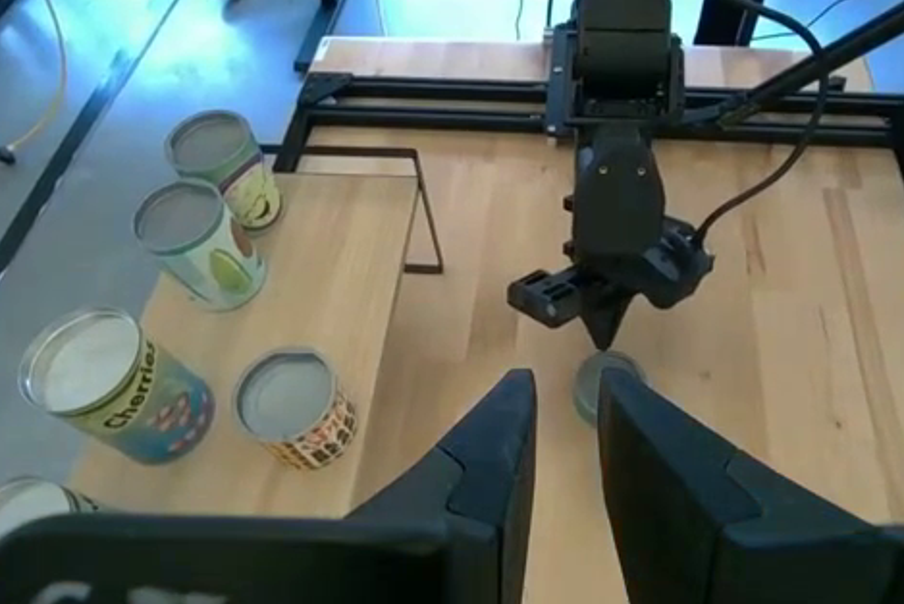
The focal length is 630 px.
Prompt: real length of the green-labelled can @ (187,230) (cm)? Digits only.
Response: 10.0

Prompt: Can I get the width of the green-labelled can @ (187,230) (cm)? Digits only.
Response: 5.7

